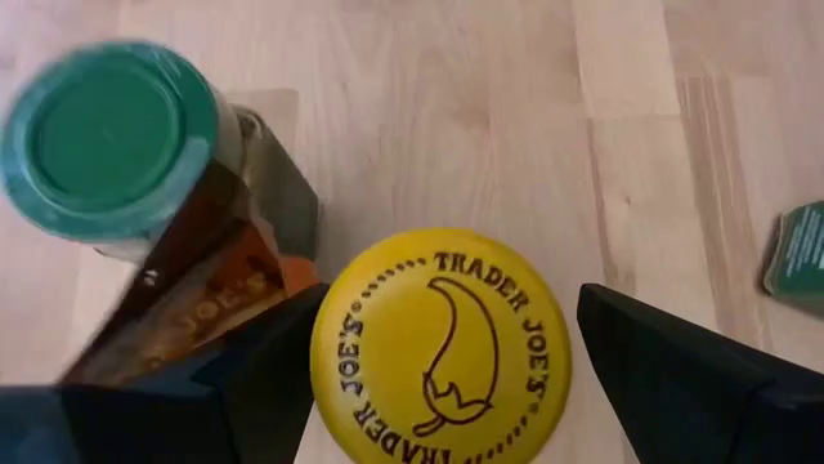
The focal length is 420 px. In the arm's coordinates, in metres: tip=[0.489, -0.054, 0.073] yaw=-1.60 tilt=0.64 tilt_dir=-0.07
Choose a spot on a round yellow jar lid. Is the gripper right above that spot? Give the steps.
Round yellow jar lid: at (439, 347)
Going straight down, the gripper lands at: (453, 309)
Gap right in the picture ≈ -0.007 m
Gap up in the picture ≈ -0.010 m
Picture right, in the arm's axes = (cos(yaw), sin(yaw)) = (cos(-1.60), sin(-1.60)) = (-0.029, -1.000)
Picture up, in the arm's axes = (-sin(yaw), cos(yaw)) = (1.000, -0.029)
Move = gap right × picture right + gap up × picture up = -0.007 × (-0.029, -1.000) + (-0.010) × (1.000, -0.029) = (-0.010, 0.007) m
Target = tip + move = (0.489, -0.054) + (-0.010, 0.007) = (0.479, -0.047) m
Length of the move = √((-0.010)² + 0.007²) = 0.012 m
Lined up (within 0.02 m)? 0.012 < 0.02, so yes
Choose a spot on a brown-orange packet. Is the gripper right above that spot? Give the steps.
Brown-orange packet: at (193, 309)
Going straight down, the gripper lands at: (453, 309)
Gap right in the picture ≈ -0.059 m
Gap up in the picture ≈ -0.002 m
Picture right, in the arm's axes = (cos(yaw), sin(yaw)) = (cos(-1.60), sin(-1.60)) = (-0.029, -1.000)
Picture up, in the arm's axes = (-sin(yaw), cos(yaw)) = (1.000, -0.029)
Move = gap right × picture right + gap up × picture up = -0.059 × (-0.029, -1.000) + (-0.002) × (1.000, -0.029) = (0.000, 0.059) m
Target = tip + move = (0.489, -0.054) + (0.000, 0.059) = (0.489, 0.005) m
Length of the move = √(0.000² + 0.059²) = 0.059 m
Lined up (within 0.02 m)? 0.059 ≥ 0.02, so no
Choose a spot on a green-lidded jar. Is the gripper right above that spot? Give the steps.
Green-lidded jar: at (115, 139)
Going straight down, the gripper lands at: (453, 309)
Gap right in the picture ≈ -0.071 m
Gap up in the picture ≈ 0.030 m
Picture right, in the arm's axes = (cos(yaw), sin(yaw)) = (cos(-1.60), sin(-1.60)) = (-0.029, -1.000)
Picture up, in the arm's axes = (-sin(yaw), cos(yaw)) = (1.000, -0.029)
Move = gap right × picture right + gap up × picture up = -0.071 × (-0.029, -1.000) + 0.030 × (1.000, -0.029) = (0.032, 0.070) m
Target = tip + move = (0.489, -0.054) + (0.032, 0.070) = (0.521, 0.016) m
Length of the move = √(0.032² + 0.070²) = 0.077 m
Lined up (within 0.02 m)? 0.077 ≥ 0.02, so no
